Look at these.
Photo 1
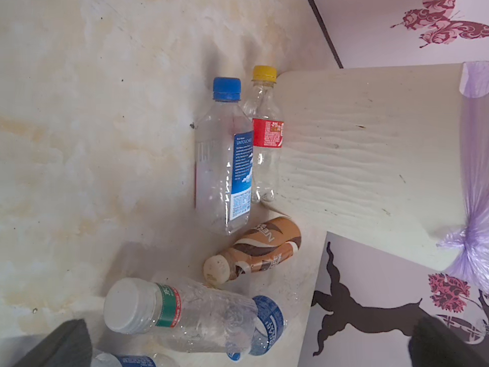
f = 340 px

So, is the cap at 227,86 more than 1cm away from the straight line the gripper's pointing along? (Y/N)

Y

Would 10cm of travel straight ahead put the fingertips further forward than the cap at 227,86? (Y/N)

N

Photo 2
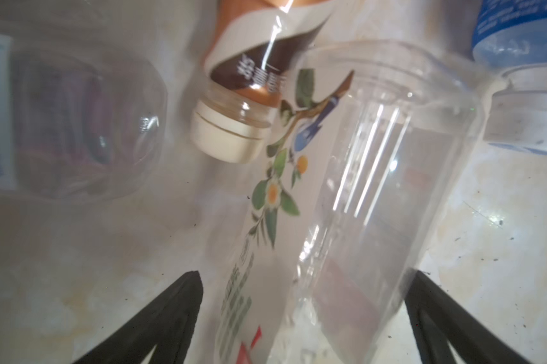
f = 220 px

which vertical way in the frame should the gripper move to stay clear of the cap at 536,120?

down

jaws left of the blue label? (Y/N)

Y

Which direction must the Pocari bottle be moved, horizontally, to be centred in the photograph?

left

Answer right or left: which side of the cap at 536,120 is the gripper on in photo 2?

left

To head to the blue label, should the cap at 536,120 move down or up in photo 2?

up

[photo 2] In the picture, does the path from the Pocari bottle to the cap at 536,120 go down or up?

down

